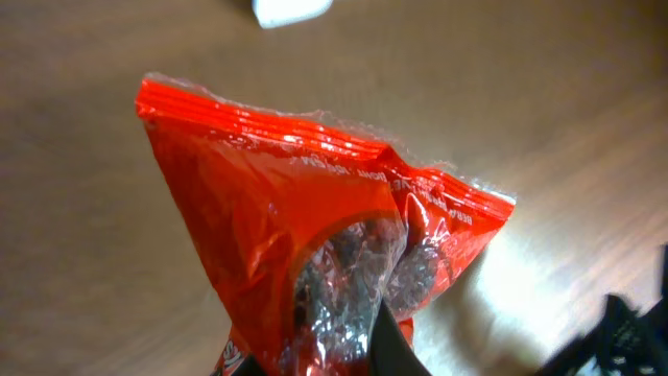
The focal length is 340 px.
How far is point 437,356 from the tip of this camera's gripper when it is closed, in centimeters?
41.9

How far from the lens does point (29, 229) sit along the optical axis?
29.9 centimetres

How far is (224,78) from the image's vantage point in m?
0.357

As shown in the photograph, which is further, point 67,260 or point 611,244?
point 611,244

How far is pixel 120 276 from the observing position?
32.2 cm

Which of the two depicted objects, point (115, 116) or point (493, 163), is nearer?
point (115, 116)

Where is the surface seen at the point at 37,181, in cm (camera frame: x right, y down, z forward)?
(-26.7, -0.7, 30.1)

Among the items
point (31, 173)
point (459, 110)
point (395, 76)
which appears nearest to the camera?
point (31, 173)

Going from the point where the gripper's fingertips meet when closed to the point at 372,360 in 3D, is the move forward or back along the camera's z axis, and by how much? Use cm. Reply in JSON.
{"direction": "back", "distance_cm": 3.5}

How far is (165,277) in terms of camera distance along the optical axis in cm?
33.5

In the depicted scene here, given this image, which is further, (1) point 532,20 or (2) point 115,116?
(1) point 532,20

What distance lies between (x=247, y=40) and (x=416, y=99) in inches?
8.56

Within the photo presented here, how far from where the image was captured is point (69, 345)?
30.7 centimetres

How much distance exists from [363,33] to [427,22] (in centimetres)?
9.7

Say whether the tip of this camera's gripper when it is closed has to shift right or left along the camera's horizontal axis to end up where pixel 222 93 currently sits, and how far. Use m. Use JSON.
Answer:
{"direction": "left", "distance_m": 0.117}

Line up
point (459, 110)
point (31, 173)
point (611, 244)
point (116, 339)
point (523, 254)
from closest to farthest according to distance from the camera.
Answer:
point (31, 173), point (116, 339), point (459, 110), point (523, 254), point (611, 244)

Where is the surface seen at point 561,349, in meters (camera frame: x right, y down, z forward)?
(0.353, 0.251, 0.523)

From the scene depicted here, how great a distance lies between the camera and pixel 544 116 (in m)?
0.514

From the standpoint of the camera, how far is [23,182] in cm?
29.7

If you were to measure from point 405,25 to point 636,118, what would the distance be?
0.477 meters

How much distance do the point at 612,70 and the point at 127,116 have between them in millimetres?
728

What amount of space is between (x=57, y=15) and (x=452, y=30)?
0.443 metres

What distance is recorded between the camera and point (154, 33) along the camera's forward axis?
0.335 m

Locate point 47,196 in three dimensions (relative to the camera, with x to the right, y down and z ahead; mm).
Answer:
(-260, 7, 303)

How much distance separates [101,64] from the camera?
1.047ft

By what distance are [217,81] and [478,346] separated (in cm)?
47.5

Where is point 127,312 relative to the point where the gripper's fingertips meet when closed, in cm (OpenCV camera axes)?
(-19.8, 8.6, 22.8)
